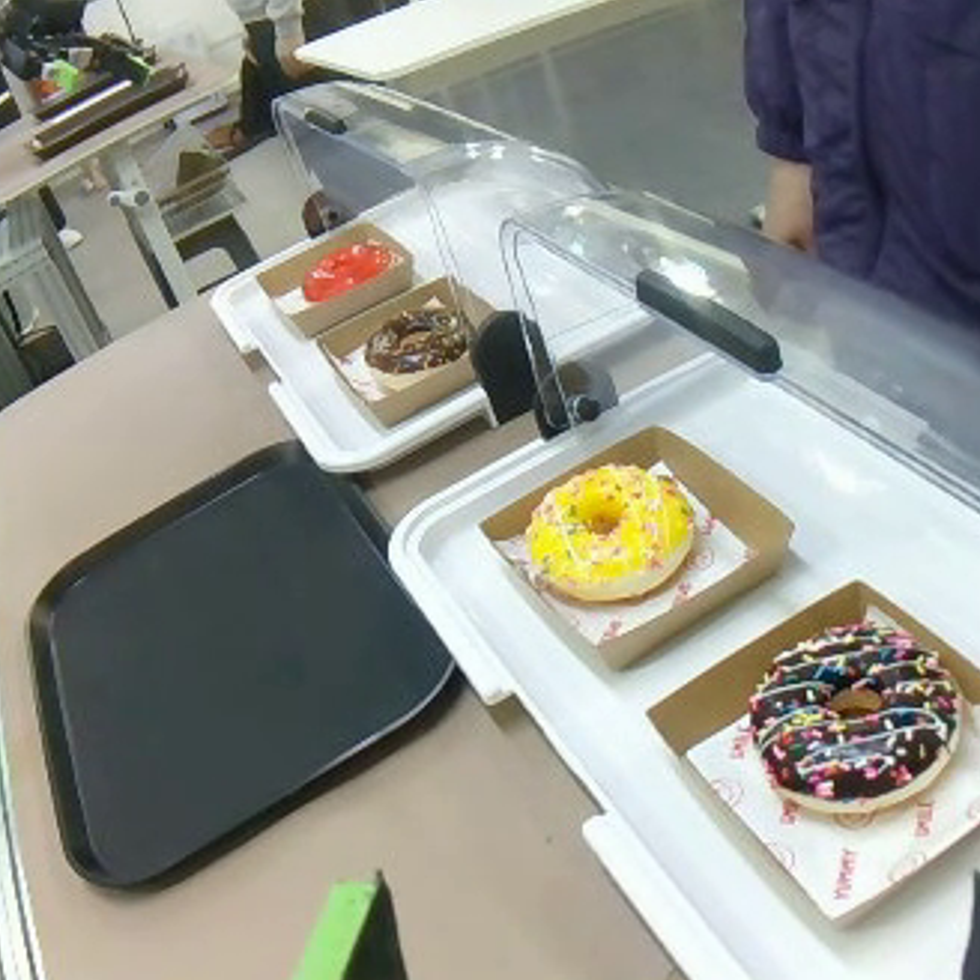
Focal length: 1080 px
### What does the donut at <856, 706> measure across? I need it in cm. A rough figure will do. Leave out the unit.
9

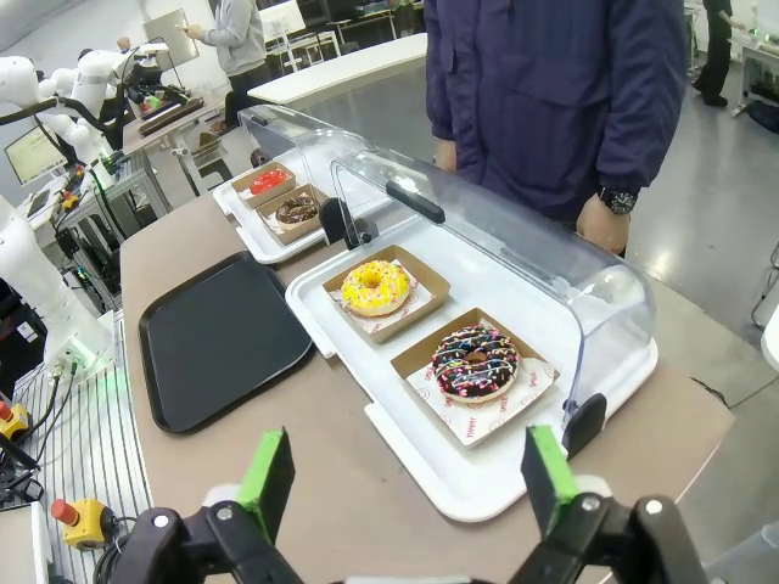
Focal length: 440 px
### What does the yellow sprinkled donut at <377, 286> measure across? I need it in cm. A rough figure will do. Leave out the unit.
10

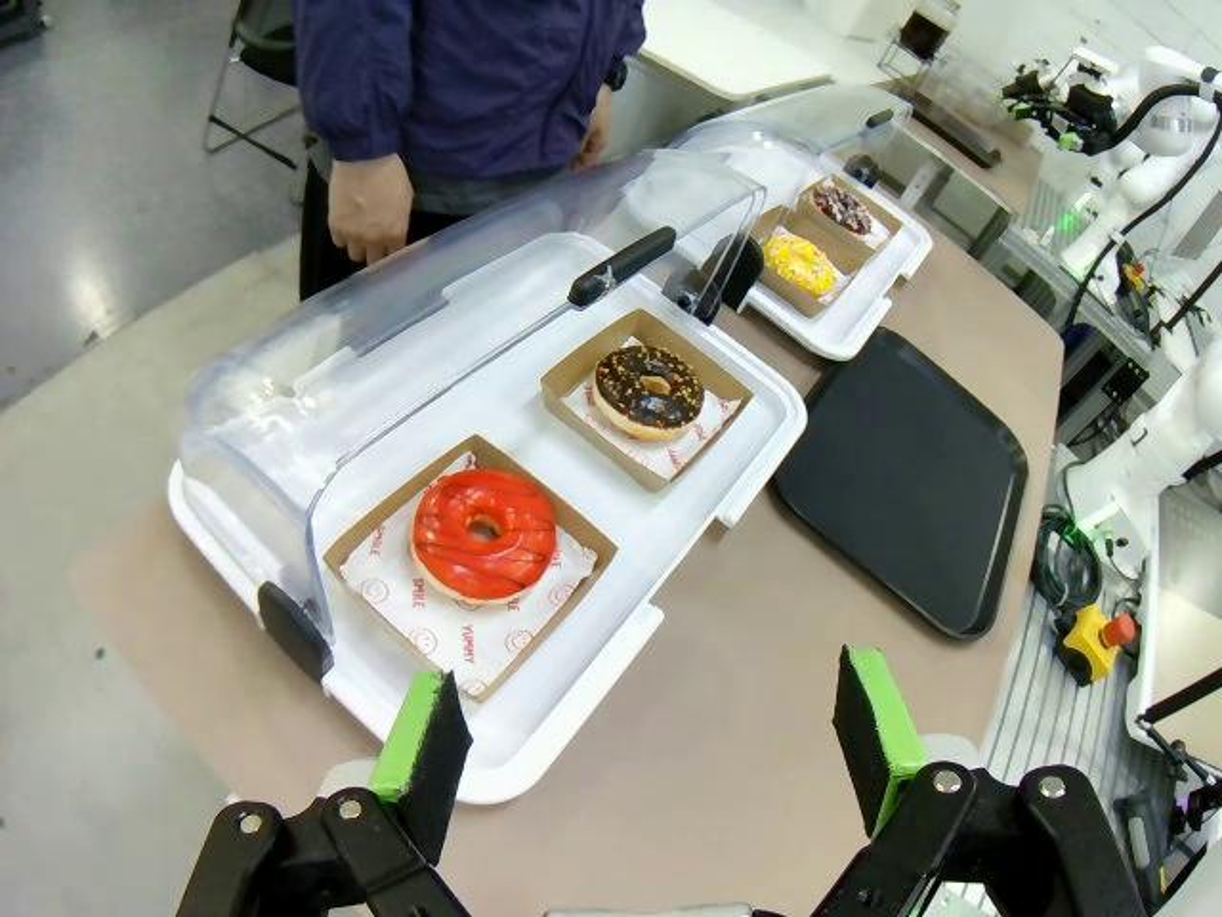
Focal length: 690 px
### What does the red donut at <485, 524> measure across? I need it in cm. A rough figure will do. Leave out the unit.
9

